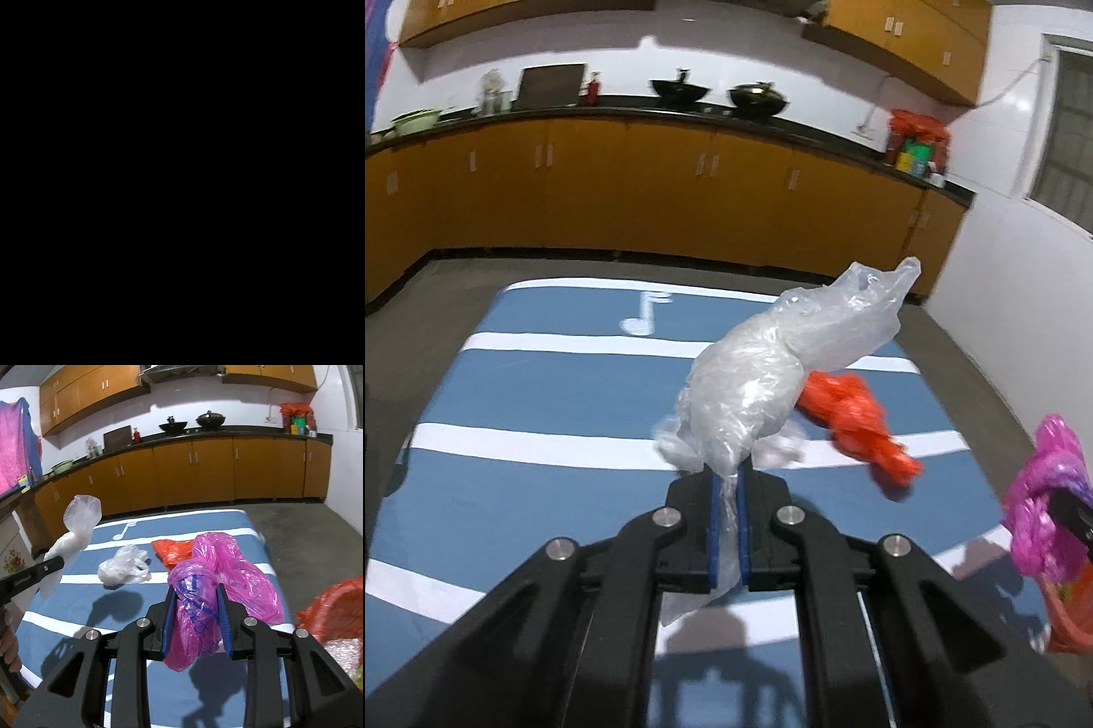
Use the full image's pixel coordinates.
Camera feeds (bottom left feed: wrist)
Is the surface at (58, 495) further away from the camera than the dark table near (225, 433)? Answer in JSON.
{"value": true}

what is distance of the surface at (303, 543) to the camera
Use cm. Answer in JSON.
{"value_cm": 105.4}

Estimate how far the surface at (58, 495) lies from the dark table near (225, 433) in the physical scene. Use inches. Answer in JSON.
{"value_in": 73.4}

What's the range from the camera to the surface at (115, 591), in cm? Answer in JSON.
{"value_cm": 30.5}

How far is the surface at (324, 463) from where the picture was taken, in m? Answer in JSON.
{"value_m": 1.217}

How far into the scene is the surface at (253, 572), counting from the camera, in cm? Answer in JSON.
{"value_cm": 11.5}

